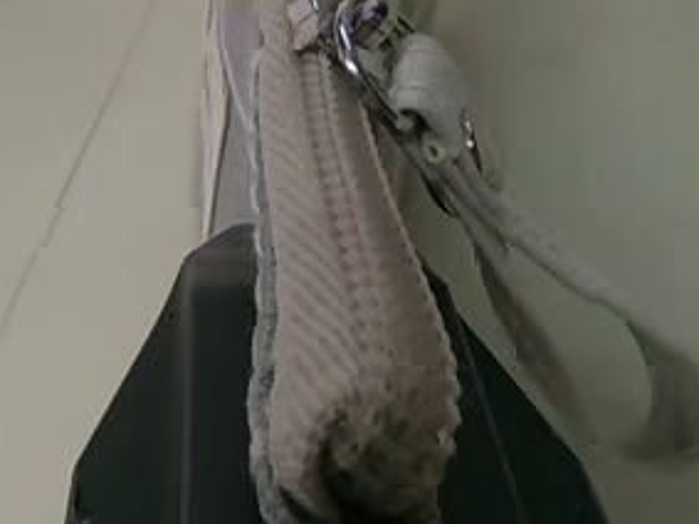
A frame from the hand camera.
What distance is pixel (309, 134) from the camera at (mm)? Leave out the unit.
72
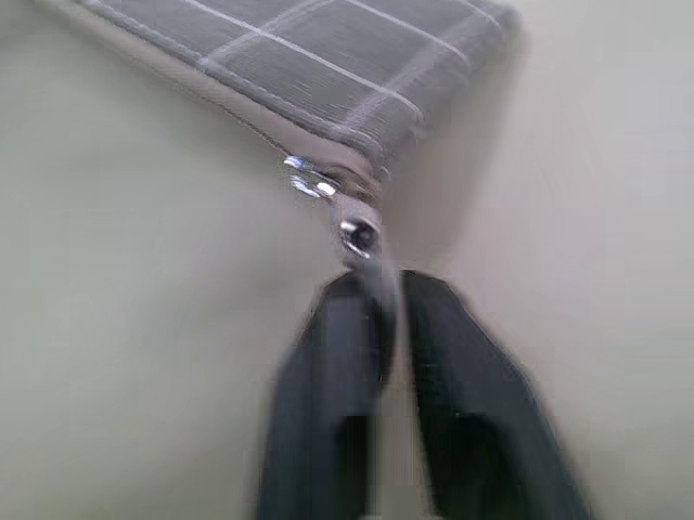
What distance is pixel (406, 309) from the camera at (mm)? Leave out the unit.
77
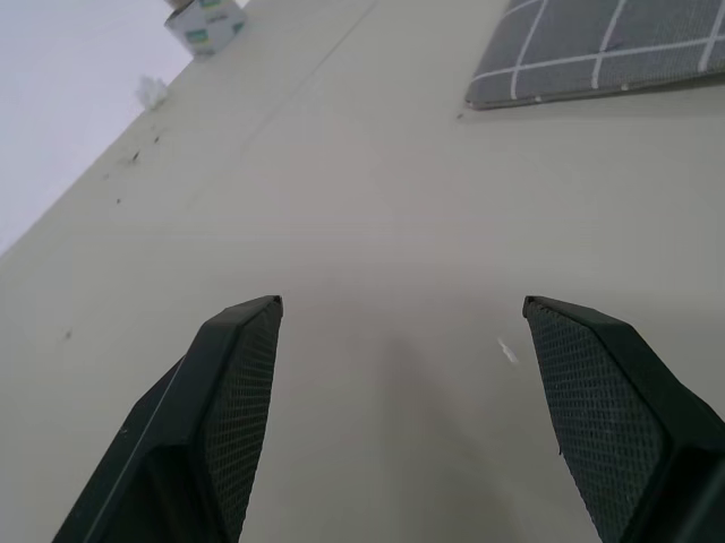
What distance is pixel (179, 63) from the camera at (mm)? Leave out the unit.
627
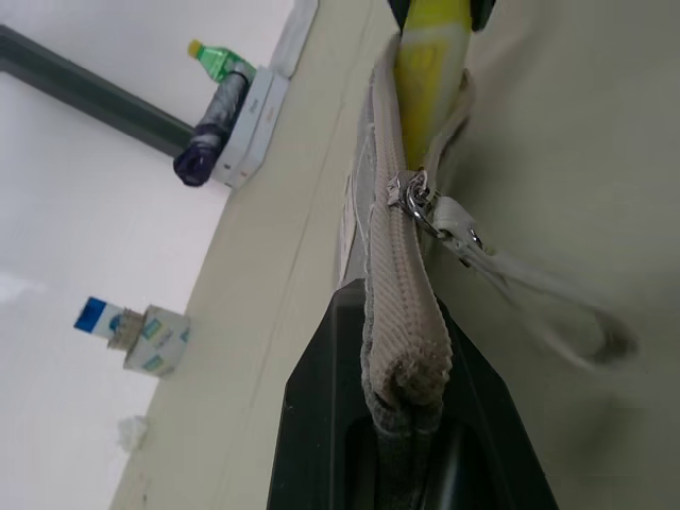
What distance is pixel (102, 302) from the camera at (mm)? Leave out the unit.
542
